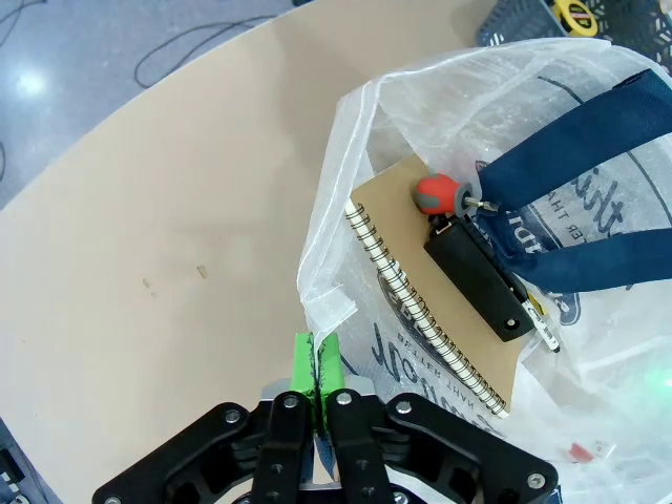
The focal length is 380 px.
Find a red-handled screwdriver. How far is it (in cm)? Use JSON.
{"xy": [439, 194], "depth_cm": 26.1}
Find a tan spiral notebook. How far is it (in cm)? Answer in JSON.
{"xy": [383, 215], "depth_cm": 24.5}
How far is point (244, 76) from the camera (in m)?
0.334
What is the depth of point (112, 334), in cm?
33.6
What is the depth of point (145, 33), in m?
1.153
